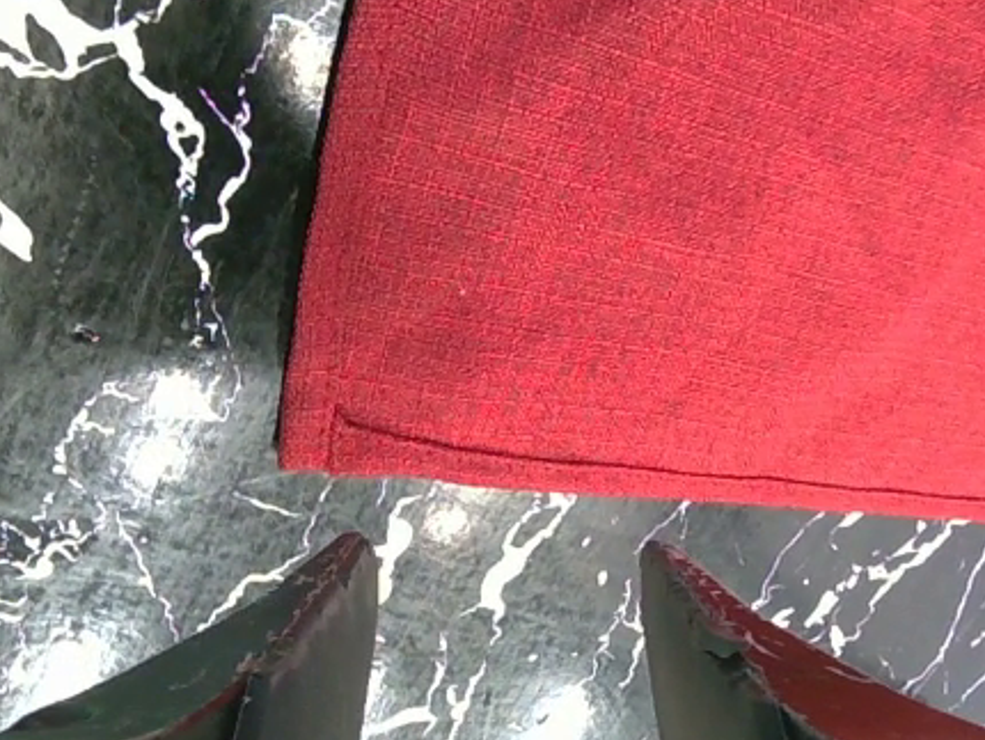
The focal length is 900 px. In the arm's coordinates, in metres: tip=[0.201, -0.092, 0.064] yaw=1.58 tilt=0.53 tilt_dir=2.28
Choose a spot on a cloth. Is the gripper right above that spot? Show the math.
Cloth: at (839, 198)
Where the gripper would land: (410, 413)
Gap right in the image ≈ 0.109 m
Gap up in the image ≈ 0.037 m
Image right, in the arm's axes = (cos(yaw), sin(yaw)) = (cos(1.58), sin(1.58)) = (-0.009, 1.000)
Image up, in the arm's axes = (-sin(yaw), cos(yaw)) = (-1.000, -0.009)
Move = gap right × image right + gap up × image up = 0.109 × (-0.009, 1.000) + 0.037 × (-1.000, -0.009) = (-0.038, 0.109) m
Target = tip + move = (0.201, -0.092) + (-0.038, 0.109) = (0.163, 0.017) m
Distance to move = √((-0.038)² + 0.109²) = 0.115 m
Lined up (within 0.02 m)? 0.115 ≥ 0.02, so no
